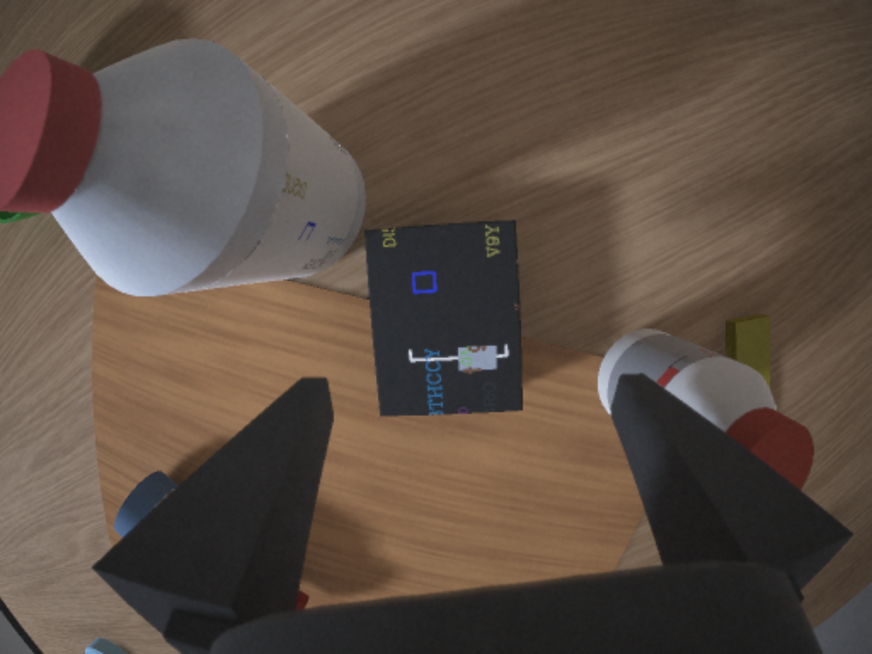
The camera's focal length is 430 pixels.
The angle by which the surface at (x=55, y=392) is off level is 0°.
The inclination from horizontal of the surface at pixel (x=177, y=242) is 53°.
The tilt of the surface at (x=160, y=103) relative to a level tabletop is 53°.
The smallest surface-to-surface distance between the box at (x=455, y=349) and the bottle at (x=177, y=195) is 0.010 m.
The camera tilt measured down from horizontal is 80°.
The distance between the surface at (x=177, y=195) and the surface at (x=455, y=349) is 0.109 m.
